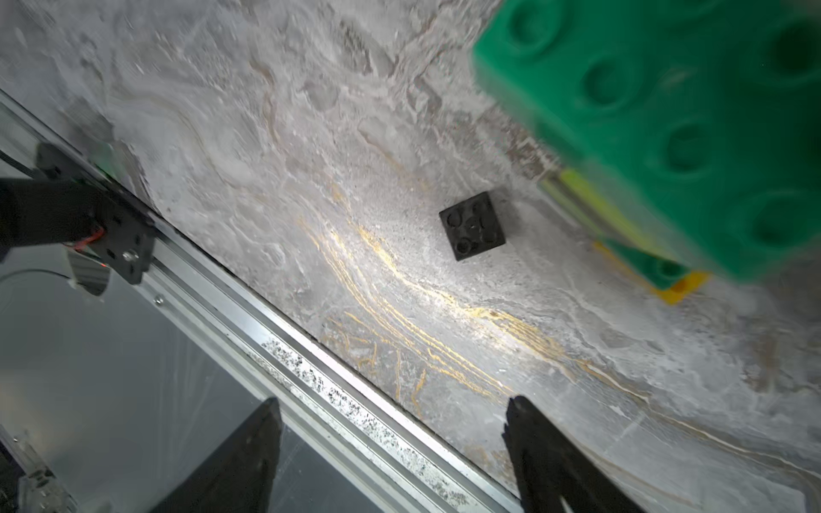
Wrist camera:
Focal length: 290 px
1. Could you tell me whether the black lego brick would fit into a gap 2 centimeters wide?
no
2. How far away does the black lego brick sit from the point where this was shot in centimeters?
17.9
